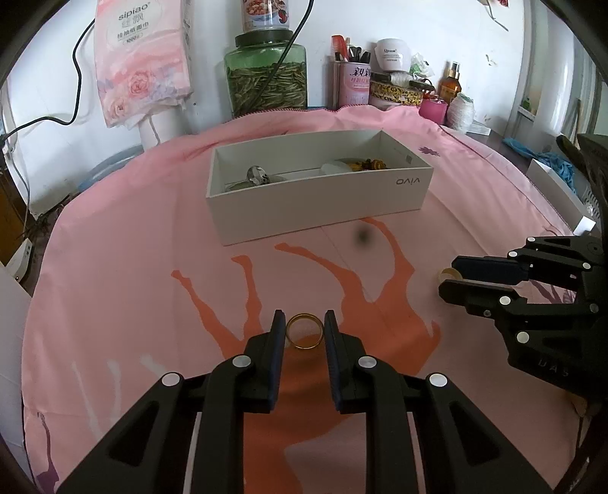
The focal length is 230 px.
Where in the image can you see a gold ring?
[304, 336]

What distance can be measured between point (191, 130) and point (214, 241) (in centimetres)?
29.3

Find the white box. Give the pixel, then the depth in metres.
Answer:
(319, 189), 0.160 metres

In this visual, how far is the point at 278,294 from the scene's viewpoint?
0.485 ft

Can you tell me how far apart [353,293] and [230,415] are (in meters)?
0.11

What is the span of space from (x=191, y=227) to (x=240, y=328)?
0.356ft

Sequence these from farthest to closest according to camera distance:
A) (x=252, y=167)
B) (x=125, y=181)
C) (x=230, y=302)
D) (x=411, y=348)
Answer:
(x=125, y=181) → (x=252, y=167) → (x=230, y=302) → (x=411, y=348)

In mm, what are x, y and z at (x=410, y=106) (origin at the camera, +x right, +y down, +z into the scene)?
(189, -271, 321)

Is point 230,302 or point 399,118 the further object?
point 399,118

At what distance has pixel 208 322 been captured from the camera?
0.13 meters

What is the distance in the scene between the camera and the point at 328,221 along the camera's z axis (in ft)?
0.61

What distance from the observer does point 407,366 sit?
11.4 centimetres

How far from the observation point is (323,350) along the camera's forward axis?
0.407ft

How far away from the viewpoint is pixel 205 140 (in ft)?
0.81

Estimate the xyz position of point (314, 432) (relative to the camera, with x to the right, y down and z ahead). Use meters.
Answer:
(0.005, 0.088, 0.093)

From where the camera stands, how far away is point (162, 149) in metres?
0.24

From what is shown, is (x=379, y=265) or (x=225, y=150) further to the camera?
(x=225, y=150)

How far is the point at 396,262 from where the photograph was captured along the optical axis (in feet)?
0.53

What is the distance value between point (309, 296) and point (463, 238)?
0.15 meters
